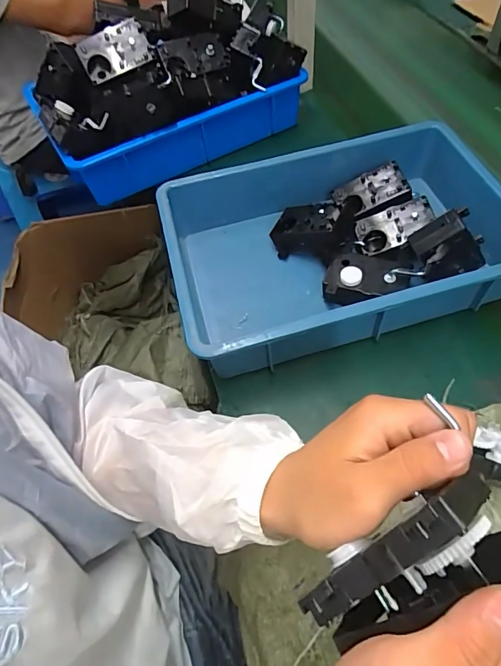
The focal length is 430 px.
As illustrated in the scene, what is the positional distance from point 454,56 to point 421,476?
3.365 ft

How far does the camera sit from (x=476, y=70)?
2.798 feet

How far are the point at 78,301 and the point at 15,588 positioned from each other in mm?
1299

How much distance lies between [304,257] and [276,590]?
0.388m

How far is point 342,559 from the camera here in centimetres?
22.7

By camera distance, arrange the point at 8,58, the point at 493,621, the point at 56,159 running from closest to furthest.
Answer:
the point at 493,621
the point at 8,58
the point at 56,159

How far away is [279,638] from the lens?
0.377m

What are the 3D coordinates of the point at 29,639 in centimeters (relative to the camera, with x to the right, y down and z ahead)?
(-11.4, 15.9, 24.0)

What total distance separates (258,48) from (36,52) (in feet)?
1.805

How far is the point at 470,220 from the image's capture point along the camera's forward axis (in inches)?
20.33

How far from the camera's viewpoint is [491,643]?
16.8cm

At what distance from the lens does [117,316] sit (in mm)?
1293

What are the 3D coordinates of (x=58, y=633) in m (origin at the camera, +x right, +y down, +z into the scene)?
(-0.108, 0.169, 0.260)

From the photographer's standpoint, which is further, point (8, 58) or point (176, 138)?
point (8, 58)

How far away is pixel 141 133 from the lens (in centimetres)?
62.4

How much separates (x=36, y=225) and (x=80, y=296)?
0.285m

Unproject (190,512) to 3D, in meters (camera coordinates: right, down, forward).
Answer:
(-0.036, 0.111, 0.275)

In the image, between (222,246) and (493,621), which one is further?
(222,246)

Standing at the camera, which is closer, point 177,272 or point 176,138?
point 177,272

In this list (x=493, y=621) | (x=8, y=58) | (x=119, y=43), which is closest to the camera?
(x=493, y=621)

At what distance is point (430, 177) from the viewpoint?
653 millimetres

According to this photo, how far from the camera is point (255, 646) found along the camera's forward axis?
386 mm

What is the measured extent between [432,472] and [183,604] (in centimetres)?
38.5
